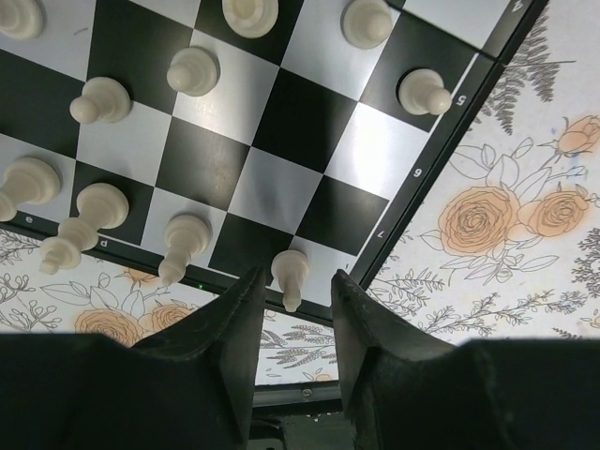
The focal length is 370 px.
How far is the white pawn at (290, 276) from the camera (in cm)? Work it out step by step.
Actual span: about 2.7 cm
Edges: (290, 249), (290, 311)
Span in pixels = 311 - 249 = 62 px
Distance from the camera = focal length * actual span / span in pixels = 370 * 2.7 / 62 = 16.1 cm
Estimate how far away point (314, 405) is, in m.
0.26
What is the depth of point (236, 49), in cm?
12.7
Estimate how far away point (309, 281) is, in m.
0.18
